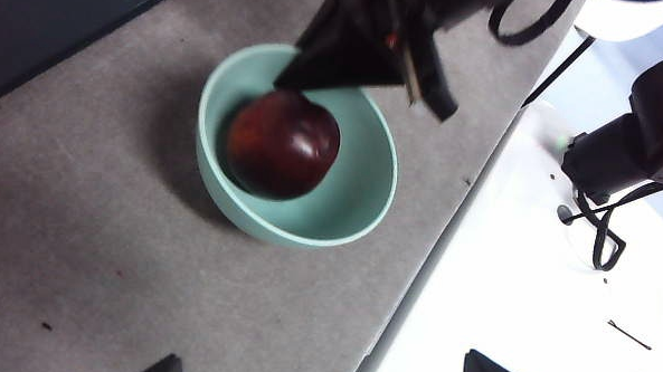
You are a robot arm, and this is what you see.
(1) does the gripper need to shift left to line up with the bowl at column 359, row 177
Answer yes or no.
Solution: No.
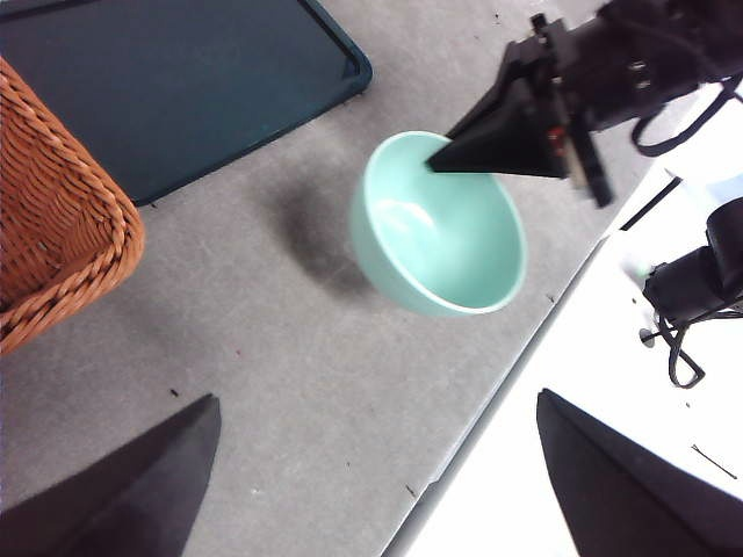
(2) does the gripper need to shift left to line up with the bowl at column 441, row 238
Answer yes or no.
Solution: No.
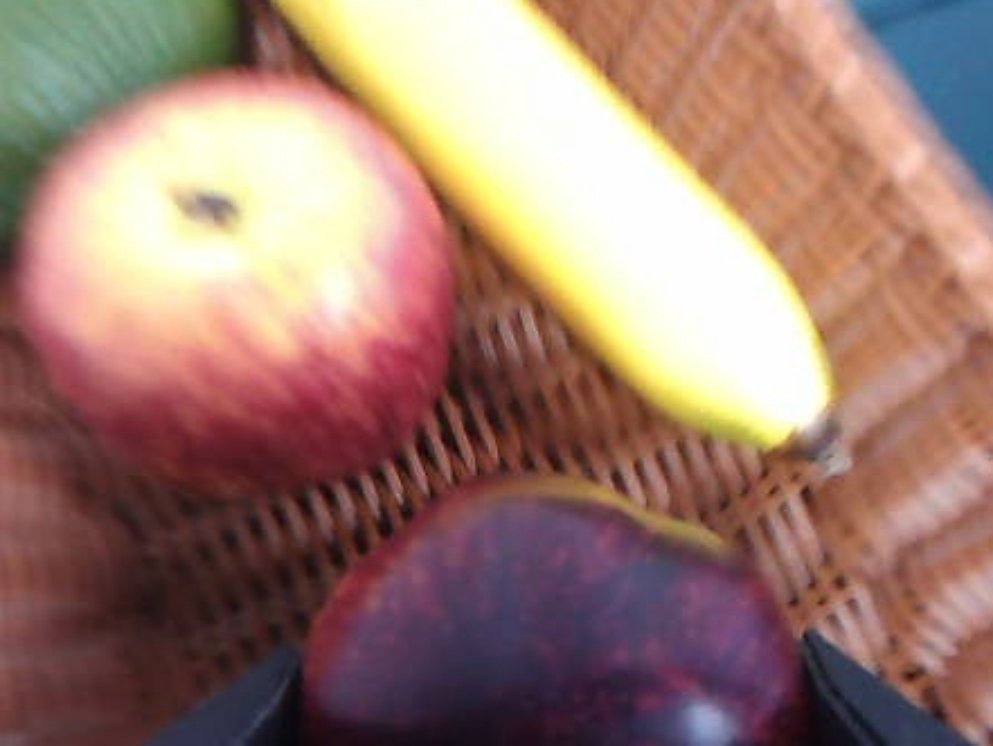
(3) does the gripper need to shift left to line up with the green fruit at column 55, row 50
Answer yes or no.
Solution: Yes.
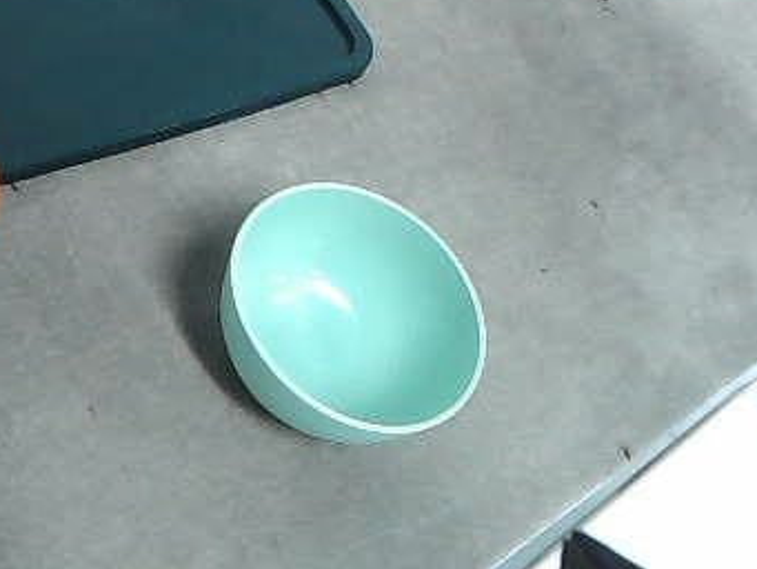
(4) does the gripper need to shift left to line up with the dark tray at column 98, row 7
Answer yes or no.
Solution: Yes.
